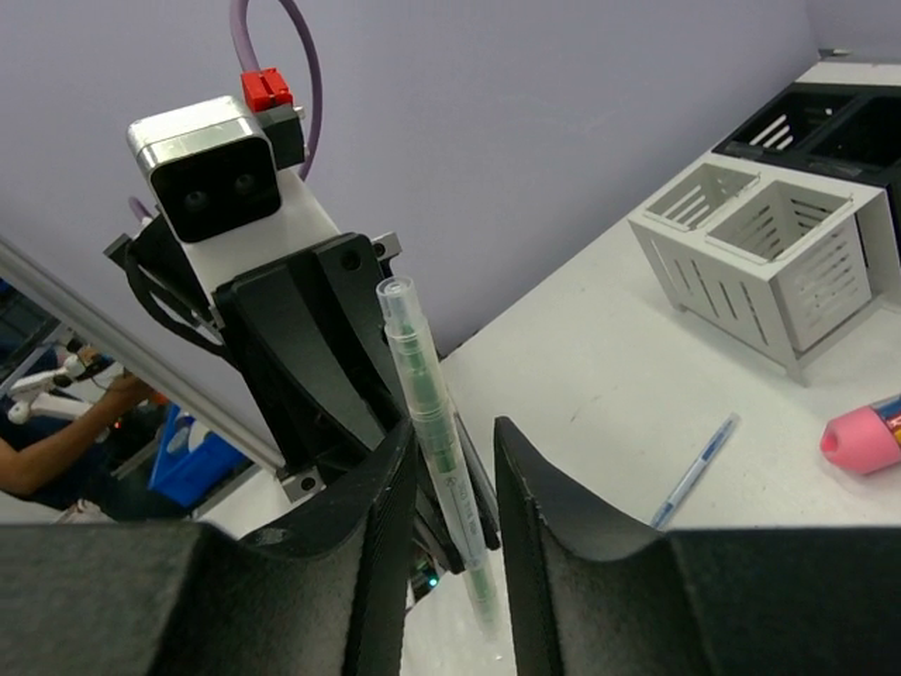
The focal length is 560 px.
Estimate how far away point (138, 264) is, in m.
0.254
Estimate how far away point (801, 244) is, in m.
0.402
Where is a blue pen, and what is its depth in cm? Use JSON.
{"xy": [727, 428], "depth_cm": 48.3}
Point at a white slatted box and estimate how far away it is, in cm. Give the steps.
Pixel: (767, 228)
Opposite edges: (708, 155), (838, 326)
Apparent size = sqrt((838 - 708)^2 + (326 - 155)^2) = 215 px
Actual size ≈ 20.1 cm
Distance from the camera = focal length * actual size / apparent size = 560 * 20.1 / 215 = 52.4 cm
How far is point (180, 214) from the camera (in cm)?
19.2
